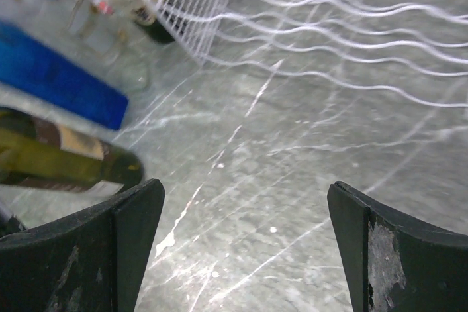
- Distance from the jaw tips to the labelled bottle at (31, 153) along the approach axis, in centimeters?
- 8.7 cm
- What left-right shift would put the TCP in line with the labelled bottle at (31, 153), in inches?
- 8.0 in to the left
